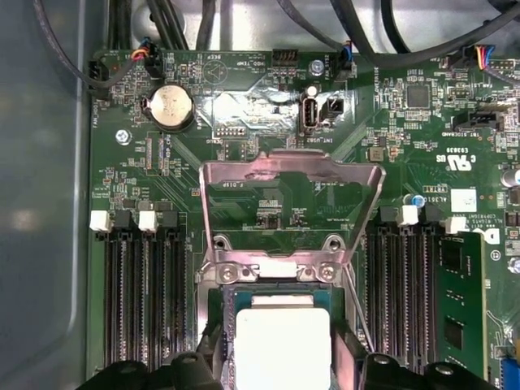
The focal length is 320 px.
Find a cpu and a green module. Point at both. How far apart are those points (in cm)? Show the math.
Cpu: pixel (280, 342), depth ≈ 14.0 cm
Green module: pixel (459, 301), depth ≈ 13.8 cm
Gap in the image plane ≈ 8.0 cm
Depth gap = 14.0 − 13.8 = 0.2 cm
Straight-line distance = √(gap in the image plane² + depth gap²) = √(8.0² + 0.2²) = 8.0 cm
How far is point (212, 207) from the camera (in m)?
0.16
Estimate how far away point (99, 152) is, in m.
0.15
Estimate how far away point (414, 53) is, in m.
0.15
